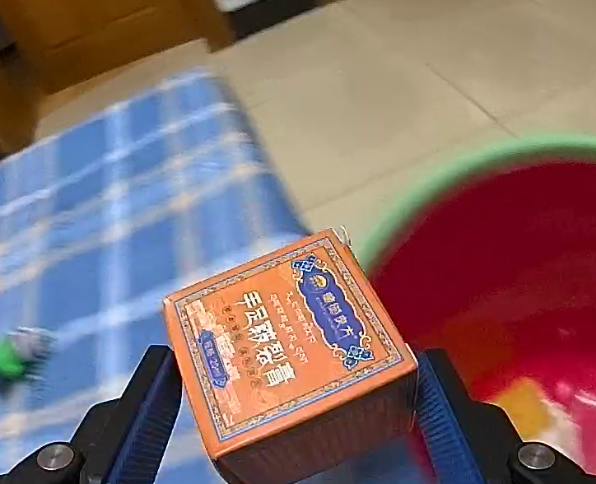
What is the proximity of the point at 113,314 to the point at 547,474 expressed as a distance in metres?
0.23

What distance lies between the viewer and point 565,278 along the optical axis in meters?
0.31

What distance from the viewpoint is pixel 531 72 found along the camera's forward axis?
1162 millimetres

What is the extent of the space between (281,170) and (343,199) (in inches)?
7.95

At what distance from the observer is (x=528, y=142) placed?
0.25 m

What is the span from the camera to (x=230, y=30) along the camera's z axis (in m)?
1.72

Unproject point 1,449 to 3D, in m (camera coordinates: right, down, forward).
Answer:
(-0.150, 0.106, 0.212)

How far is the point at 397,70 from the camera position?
1330 mm

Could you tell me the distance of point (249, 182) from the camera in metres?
0.29

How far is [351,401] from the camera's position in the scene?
0.10 meters

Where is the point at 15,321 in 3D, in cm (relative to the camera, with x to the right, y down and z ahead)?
(-17.0, 4.9, 27.1)

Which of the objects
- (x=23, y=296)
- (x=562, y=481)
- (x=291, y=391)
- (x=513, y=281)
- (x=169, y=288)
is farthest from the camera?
(x=513, y=281)

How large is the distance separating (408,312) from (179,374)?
0.20 meters

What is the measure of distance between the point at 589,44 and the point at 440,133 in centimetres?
56.9

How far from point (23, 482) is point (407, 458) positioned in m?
0.13

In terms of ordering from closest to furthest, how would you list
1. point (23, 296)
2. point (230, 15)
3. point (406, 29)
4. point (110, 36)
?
point (23, 296) → point (406, 29) → point (230, 15) → point (110, 36)

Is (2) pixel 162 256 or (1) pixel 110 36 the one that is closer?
(2) pixel 162 256

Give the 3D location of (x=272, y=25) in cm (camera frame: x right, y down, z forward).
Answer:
(-9.4, -80.0, 176.8)

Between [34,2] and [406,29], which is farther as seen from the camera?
[34,2]

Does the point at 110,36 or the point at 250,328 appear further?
the point at 110,36

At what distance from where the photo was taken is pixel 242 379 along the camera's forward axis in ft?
0.34

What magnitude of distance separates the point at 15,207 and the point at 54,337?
0.16 meters

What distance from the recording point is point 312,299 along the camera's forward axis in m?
0.11
